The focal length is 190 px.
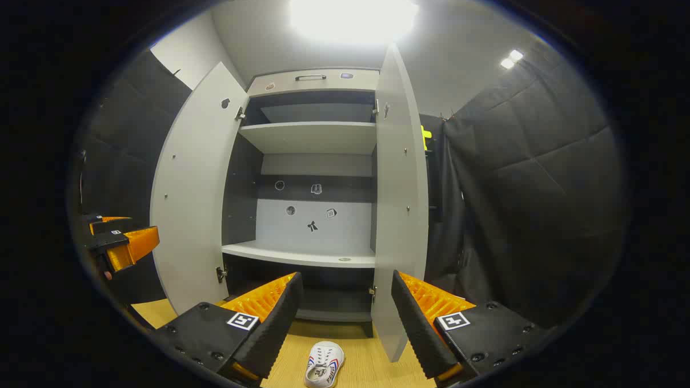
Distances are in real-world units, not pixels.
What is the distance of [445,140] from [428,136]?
138mm

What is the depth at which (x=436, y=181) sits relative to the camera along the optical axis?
1.059 m

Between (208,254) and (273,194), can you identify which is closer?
(208,254)

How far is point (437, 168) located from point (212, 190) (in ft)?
3.913

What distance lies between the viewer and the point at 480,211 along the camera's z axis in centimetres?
80.2

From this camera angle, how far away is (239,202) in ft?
1.911

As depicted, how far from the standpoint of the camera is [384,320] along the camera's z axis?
290mm

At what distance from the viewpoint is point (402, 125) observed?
0.270 meters

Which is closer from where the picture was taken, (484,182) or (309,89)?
(309,89)

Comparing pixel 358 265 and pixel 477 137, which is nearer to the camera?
pixel 358 265

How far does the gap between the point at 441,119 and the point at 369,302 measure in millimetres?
1450

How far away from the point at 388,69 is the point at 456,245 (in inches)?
42.94

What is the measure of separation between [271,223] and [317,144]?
0.415 metres

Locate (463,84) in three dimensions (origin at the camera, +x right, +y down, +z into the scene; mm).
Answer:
(902, -968, 933)

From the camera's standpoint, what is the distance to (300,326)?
0.440 meters

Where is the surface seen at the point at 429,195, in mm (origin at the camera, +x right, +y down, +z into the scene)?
(515, 12, 1037)

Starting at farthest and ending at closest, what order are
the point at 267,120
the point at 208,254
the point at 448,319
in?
the point at 267,120, the point at 208,254, the point at 448,319

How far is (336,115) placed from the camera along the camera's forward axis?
2.368 feet

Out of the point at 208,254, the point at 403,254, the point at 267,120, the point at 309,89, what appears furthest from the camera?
the point at 267,120

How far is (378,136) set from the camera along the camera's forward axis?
49.6 centimetres

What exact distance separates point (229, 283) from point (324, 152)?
68.9 cm

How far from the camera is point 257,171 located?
728mm

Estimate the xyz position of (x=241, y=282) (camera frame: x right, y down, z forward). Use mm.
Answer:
(-386, 368, 520)
